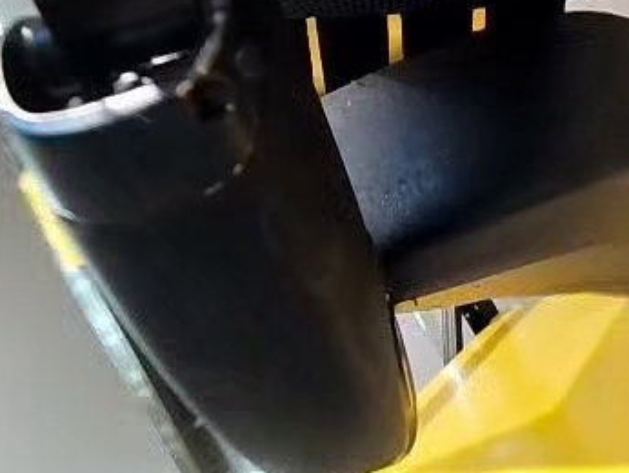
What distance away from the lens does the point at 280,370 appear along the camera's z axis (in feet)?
0.23

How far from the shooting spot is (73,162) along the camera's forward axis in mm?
53

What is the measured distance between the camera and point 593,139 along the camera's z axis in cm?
7.2

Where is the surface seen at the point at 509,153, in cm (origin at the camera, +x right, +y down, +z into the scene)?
(2.8, -1.2, 7.5)

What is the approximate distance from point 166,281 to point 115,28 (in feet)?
0.09

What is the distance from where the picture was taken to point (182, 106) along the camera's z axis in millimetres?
50

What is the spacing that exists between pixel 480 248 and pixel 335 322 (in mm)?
23

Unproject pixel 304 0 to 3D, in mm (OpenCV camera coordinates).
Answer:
(-1, -26, 60)

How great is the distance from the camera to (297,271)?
0.204 feet

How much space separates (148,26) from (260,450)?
0.192ft

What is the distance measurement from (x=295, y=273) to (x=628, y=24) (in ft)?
0.21

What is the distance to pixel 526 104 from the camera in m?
0.08

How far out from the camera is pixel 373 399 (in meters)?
0.08

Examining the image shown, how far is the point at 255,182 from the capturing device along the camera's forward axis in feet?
0.18

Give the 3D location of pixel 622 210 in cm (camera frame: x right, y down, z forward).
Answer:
(4.4, -0.4, 7.4)

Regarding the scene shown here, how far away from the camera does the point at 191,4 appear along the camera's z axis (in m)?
0.05
